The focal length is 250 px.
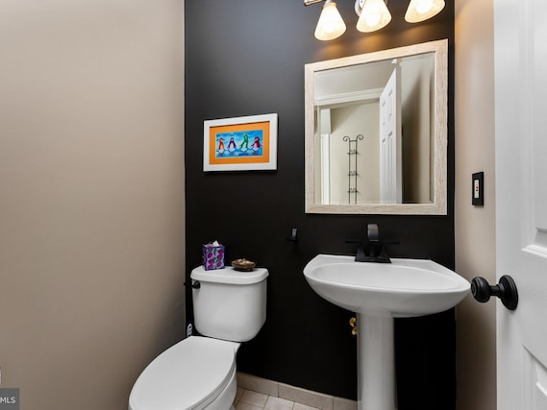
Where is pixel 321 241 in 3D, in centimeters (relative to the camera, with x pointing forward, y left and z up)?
(134, -25, -19)

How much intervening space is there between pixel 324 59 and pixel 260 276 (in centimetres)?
119

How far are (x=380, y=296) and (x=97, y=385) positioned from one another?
118 cm

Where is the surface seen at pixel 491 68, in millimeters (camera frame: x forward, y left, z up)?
(868, -715, 450)

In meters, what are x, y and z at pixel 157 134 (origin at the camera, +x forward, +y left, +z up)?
(1.34, 0.64, 0.39)

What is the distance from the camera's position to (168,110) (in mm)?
1433

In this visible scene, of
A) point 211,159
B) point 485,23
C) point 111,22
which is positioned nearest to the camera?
point 485,23

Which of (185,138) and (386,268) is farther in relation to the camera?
(185,138)

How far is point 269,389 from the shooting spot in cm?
142

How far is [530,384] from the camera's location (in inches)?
17.7

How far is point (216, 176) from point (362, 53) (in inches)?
40.0

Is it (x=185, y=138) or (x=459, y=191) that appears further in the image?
(x=185, y=138)

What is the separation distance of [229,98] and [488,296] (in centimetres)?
145

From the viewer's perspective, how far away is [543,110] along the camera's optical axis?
43 centimetres

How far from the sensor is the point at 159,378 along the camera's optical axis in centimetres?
94

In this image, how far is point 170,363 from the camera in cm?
104

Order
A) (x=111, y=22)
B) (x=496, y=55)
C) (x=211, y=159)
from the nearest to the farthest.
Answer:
1. (x=496, y=55)
2. (x=111, y=22)
3. (x=211, y=159)

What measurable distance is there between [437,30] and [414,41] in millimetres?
97

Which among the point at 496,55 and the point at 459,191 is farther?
the point at 459,191

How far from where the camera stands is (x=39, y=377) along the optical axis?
0.82 meters

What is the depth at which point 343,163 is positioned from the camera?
52.1 inches

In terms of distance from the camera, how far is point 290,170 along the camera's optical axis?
1.39 m

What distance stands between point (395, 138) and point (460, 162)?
11.2 inches
